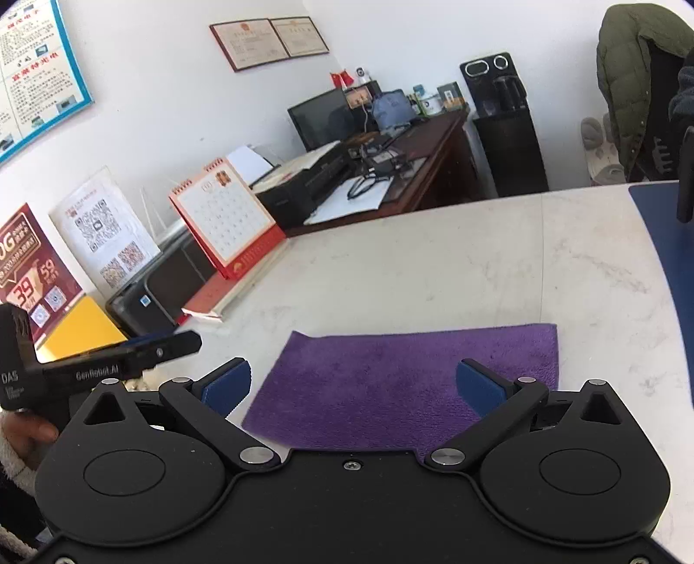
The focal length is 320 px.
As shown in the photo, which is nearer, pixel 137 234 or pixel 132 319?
pixel 132 319

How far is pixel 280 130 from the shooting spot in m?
1.39

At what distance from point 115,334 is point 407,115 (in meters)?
1.70

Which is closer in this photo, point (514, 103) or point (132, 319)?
point (132, 319)

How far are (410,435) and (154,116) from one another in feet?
4.16

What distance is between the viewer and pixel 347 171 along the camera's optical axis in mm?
1125

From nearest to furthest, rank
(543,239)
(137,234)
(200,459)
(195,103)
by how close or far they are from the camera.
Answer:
(200,459)
(543,239)
(137,234)
(195,103)

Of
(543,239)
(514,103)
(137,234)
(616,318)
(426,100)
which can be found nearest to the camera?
(616,318)

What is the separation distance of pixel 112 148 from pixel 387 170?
0.93 m

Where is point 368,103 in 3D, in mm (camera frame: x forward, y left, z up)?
(1743, -99, 1097)

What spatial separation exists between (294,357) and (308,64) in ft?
5.94

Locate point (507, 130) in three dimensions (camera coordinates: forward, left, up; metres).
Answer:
(1.349, -0.771, 0.772)

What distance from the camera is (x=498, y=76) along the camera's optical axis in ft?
4.36

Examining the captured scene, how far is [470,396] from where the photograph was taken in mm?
115

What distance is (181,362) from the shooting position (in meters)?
0.59

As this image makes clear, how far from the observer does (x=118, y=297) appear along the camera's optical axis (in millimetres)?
651

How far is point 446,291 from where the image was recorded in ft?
1.29

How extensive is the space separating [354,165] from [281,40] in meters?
1.02

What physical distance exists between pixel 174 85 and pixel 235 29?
533 millimetres

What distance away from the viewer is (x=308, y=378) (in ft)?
1.22

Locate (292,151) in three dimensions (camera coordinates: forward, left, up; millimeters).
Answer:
(1442, 285, 642)

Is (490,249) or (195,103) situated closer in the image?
(490,249)

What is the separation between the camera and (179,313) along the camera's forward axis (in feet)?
2.40
